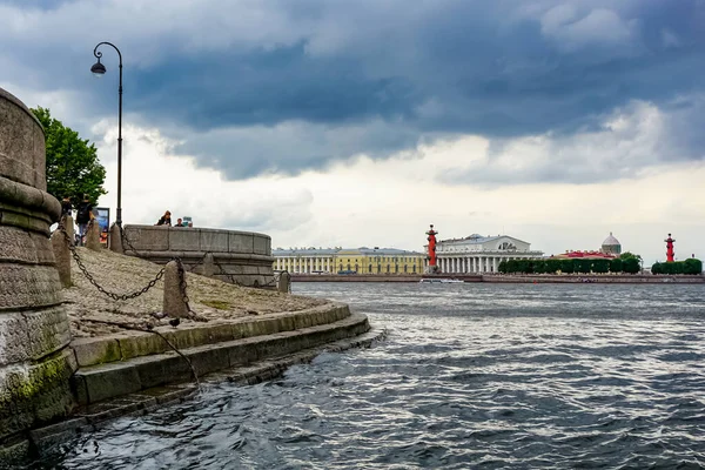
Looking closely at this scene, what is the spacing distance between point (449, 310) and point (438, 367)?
1943 cm

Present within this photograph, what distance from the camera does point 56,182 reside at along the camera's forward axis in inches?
1414

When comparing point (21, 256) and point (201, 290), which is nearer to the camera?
point (21, 256)

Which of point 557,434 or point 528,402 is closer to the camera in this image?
point 557,434

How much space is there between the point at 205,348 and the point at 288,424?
8.20 feet

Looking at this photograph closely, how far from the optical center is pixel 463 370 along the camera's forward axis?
1219cm

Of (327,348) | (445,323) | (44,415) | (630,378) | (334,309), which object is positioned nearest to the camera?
(44,415)

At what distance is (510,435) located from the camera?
7.66 metres

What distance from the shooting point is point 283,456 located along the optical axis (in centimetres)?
669

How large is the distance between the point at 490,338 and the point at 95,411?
40.2ft

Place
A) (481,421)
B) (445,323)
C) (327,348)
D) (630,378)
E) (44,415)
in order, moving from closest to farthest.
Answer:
(44,415) < (481,421) < (630,378) < (327,348) < (445,323)

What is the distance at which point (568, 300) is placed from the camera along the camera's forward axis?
46.3 metres

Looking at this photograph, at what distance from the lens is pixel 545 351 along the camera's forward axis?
49.9 feet

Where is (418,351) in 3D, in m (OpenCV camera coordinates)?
(1.32, 2.32, 14.84)

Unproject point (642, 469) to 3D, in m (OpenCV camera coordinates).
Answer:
(2.54, 2.06, 6.56)

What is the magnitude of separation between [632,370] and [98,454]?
366 inches

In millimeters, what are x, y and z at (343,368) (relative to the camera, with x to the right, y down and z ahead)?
(-141, 2132, 11953)

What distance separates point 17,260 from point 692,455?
6451 mm

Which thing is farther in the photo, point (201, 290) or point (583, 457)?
point (201, 290)

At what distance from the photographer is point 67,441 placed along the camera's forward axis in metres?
6.60

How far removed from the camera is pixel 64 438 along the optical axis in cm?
659

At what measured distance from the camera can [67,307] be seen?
1064 cm

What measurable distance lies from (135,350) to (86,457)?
246 centimetres
